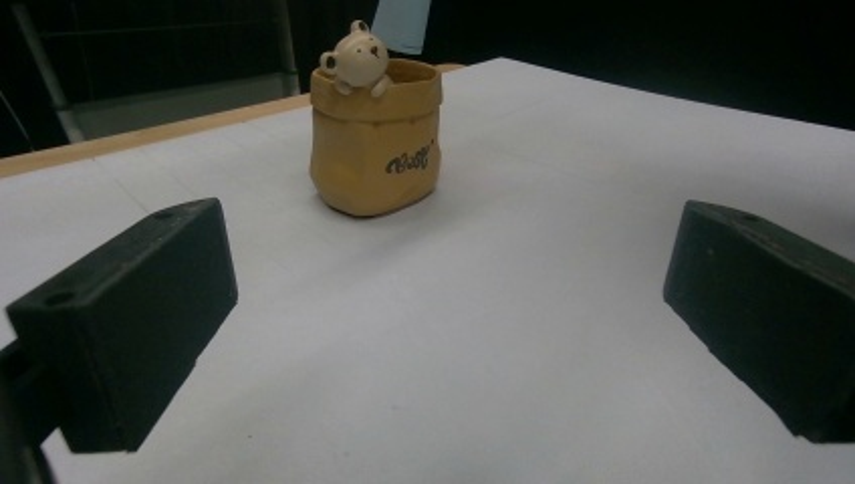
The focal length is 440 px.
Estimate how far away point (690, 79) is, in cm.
60.9
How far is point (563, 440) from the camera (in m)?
0.15
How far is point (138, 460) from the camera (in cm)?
14.0
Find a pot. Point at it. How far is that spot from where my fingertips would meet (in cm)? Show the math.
Where the fingertips would meet: pixel (447, 223), depth ≈ 10.8 cm
Pot: pixel (374, 142), depth ≈ 24.1 cm
Ahead = object depth − fingertip depth = 24.1 − 10.8 = 13.3 cm
Right of the fingertips ≈ -3.5 cm
Down from the fingertips ≈ -5.1 cm
Straight-line distance = √(ahead² + right² + down²) = √(13.3² + (-3.5)² + (-5.1)²) = 14.7 cm
